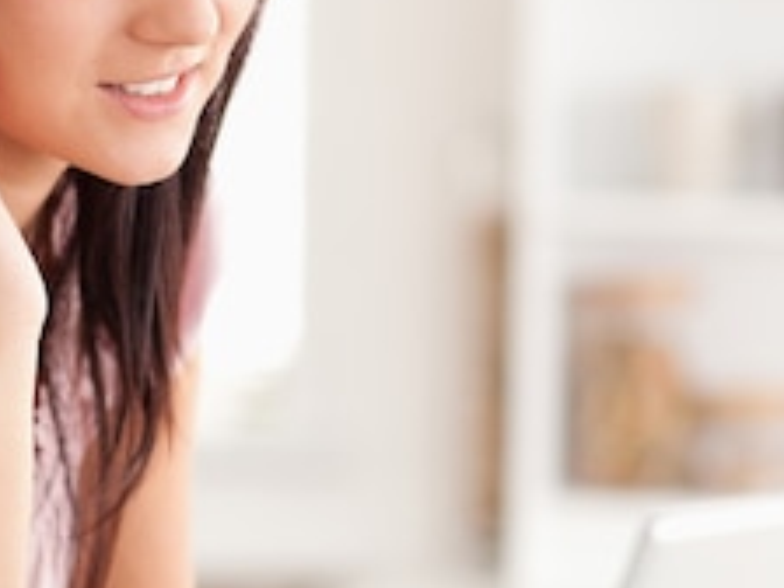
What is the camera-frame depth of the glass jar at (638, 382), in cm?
393.6
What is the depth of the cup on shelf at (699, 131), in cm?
389.6
